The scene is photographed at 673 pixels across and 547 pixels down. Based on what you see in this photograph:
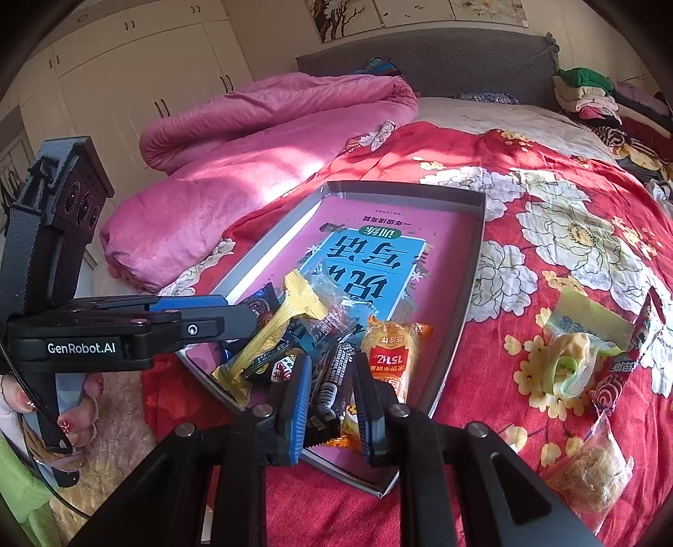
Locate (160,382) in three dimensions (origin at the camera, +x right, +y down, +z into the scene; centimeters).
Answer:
(-18.5, 9.4, 21.8)

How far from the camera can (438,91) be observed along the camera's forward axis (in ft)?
4.330

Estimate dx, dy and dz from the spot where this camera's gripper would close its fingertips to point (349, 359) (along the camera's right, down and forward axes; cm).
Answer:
(0.9, 0.3, 2.4)

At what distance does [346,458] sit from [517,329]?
15.5cm

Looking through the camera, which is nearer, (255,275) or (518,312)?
(518,312)

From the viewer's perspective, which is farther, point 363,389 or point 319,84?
point 319,84

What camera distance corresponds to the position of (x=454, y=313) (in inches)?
7.37

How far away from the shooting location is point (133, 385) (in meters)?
0.218

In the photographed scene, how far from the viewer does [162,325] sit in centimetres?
9.1

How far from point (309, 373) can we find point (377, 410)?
4.4 centimetres

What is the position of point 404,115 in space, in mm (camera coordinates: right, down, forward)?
(233, -590, 679)

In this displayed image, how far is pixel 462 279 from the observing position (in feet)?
0.688

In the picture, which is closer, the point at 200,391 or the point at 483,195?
the point at 200,391

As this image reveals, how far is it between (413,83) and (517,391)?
6.910 ft

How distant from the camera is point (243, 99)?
58.1 centimetres

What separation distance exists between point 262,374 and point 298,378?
0.079m

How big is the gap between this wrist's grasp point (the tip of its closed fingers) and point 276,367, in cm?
5.4

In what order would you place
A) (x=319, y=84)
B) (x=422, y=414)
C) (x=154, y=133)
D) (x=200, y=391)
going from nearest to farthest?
1. (x=422, y=414)
2. (x=200, y=391)
3. (x=154, y=133)
4. (x=319, y=84)

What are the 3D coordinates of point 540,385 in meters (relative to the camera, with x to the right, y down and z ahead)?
(0.141, 0.062, 0.125)

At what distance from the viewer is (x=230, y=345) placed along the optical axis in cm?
20.0

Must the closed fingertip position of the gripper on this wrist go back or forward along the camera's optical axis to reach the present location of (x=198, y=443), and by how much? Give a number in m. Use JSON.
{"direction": "back", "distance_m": 0.068}

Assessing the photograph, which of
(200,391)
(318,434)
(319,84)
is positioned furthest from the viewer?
(319,84)

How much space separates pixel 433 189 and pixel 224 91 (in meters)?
2.776

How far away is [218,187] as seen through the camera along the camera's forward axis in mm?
372

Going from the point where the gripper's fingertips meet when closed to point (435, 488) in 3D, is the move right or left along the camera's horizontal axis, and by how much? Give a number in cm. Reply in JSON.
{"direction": "right", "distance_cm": 2.3}

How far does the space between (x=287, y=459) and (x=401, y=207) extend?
1.001 feet

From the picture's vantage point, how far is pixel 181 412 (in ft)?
0.638
